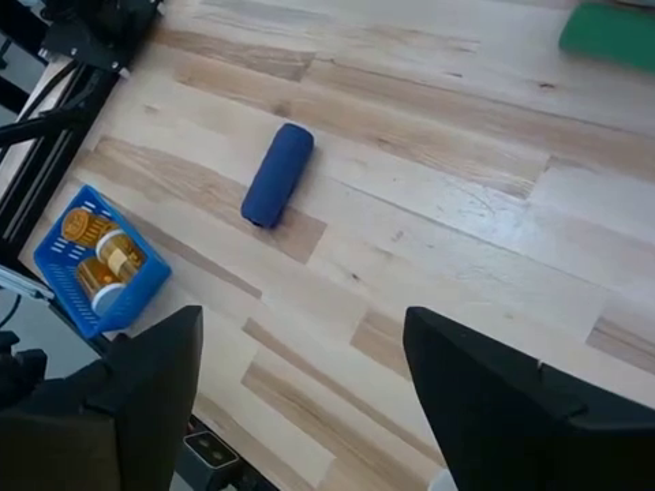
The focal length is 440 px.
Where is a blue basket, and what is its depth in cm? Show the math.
Location: (60, 254)
Edge pixels: (61, 302), (134, 229)
Size in the image = √((134 - 61)² + (302 - 229)²) = 103 px
True size ≈ 11.6 cm
Depth = focal length · true size / size in the image = 440 · 11.6 / 103 = 49.6 cm
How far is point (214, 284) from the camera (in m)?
0.481
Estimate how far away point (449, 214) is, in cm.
39.0
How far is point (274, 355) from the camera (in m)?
0.428
